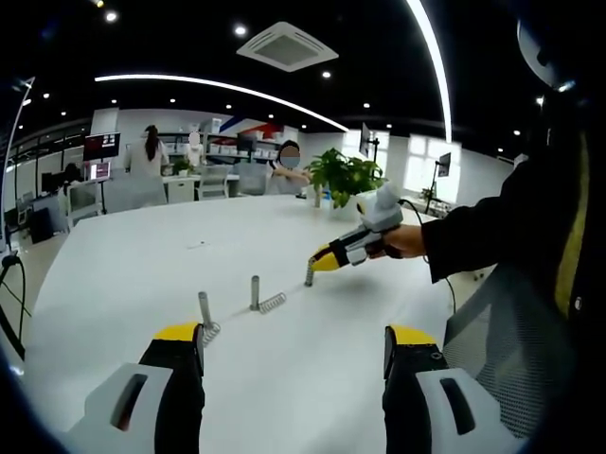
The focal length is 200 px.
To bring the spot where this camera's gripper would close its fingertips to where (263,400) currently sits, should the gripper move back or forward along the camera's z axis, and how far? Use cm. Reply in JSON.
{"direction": "forward", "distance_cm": 3.5}

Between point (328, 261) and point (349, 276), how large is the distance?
11.8 centimetres

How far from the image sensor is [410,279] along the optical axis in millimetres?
432

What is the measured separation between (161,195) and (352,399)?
1.430m

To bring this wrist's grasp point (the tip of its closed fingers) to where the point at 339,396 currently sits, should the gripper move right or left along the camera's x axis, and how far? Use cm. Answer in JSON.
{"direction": "right", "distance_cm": 4.0}

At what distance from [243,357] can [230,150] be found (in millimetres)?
5644

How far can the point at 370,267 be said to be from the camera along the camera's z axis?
0.481m

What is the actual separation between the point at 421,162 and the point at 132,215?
232.25 inches

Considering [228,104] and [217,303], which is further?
[228,104]

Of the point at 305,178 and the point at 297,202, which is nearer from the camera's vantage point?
the point at 297,202

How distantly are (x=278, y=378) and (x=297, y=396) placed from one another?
31mm

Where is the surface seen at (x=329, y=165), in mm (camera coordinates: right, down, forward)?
(144, -321, 889)

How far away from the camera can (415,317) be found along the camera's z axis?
0.294 metres

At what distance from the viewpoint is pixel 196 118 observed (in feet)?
14.810

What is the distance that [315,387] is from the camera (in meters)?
0.173

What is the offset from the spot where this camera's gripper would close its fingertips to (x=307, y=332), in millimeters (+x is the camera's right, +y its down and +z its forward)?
(8, 80, 144)

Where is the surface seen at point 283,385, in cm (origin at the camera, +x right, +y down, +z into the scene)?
(-1.7, 16.4, 17.2)

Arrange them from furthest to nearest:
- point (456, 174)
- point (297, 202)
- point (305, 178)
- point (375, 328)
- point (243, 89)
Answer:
1. point (456, 174)
2. point (243, 89)
3. point (305, 178)
4. point (297, 202)
5. point (375, 328)

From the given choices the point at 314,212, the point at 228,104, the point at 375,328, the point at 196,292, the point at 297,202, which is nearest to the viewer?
the point at 375,328

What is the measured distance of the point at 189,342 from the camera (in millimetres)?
80

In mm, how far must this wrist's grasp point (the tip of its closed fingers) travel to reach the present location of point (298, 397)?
120

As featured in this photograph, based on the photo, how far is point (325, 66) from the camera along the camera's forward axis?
8.643ft

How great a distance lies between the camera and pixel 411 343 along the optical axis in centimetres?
7.8

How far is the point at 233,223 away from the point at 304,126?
256.97 inches

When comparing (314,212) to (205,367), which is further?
(314,212)

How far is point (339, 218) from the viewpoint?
959mm

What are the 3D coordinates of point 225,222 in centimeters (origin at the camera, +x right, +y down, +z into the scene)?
(-27.1, -4.5, 70.7)
